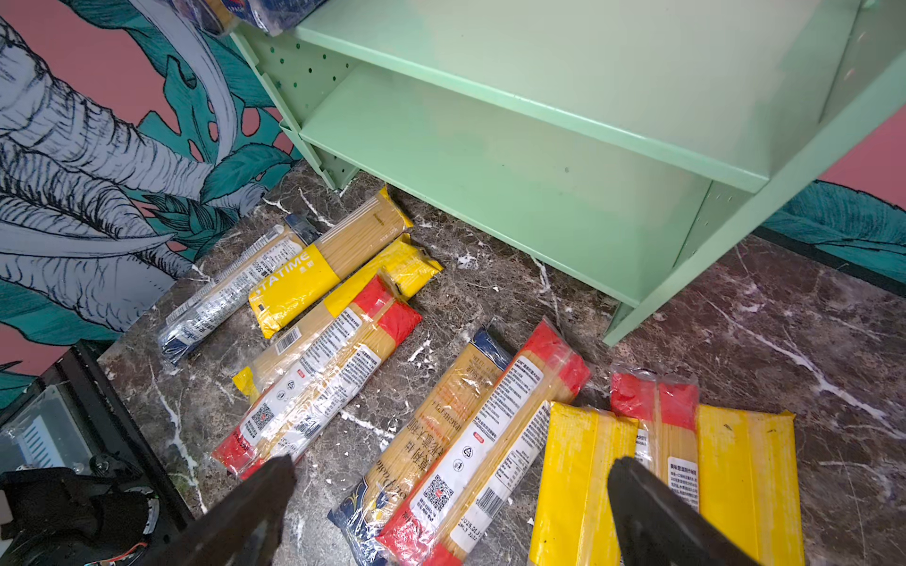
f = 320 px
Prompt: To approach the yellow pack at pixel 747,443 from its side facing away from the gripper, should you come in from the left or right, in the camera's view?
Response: Right.

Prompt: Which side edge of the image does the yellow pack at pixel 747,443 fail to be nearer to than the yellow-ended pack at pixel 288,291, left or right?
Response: Left.

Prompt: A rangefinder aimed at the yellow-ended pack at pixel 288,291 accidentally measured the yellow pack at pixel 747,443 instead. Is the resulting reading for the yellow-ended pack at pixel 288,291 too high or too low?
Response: Too low.

